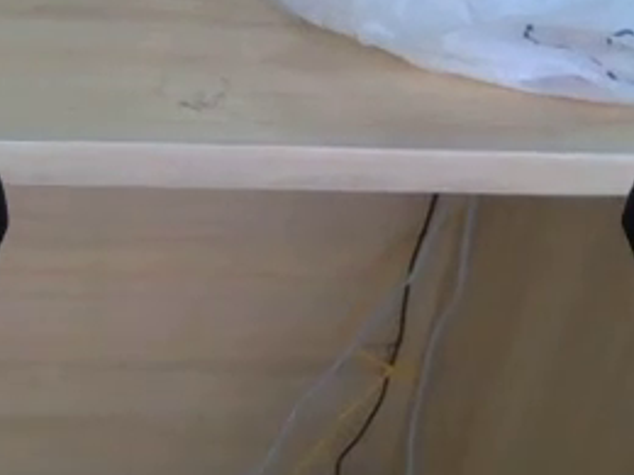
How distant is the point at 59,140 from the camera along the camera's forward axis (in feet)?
0.881

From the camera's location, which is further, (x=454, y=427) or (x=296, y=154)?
(x=454, y=427)

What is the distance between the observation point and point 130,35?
345 mm

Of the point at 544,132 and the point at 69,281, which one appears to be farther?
the point at 69,281

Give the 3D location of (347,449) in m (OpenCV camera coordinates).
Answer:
(0.041, 0.299, 1.136)

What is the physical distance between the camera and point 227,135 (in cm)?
28.3

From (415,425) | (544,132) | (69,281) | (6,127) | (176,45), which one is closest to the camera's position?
(6,127)

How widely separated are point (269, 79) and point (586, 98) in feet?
0.417

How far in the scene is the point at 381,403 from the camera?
107.8 cm

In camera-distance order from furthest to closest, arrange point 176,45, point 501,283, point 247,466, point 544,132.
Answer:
point 247,466 → point 501,283 → point 176,45 → point 544,132

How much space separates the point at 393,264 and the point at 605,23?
24.96 inches

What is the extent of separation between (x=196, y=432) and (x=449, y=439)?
0.355 metres

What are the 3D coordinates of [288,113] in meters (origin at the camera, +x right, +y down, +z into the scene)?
(-0.011, -0.046, 0.302)

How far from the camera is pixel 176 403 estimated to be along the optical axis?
3.448 ft

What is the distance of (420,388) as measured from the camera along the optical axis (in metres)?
1.027

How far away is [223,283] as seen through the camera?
926mm

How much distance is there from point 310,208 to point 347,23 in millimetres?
532

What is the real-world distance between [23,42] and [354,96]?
14.0cm

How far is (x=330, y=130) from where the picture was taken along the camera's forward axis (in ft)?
0.965

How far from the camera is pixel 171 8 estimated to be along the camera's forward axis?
14.64 inches

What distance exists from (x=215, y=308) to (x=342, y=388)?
0.216 metres

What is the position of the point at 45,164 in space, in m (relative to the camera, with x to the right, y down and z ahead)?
(-0.093, -0.025, 0.269)

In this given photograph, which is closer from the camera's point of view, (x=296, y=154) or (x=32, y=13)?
(x=296, y=154)
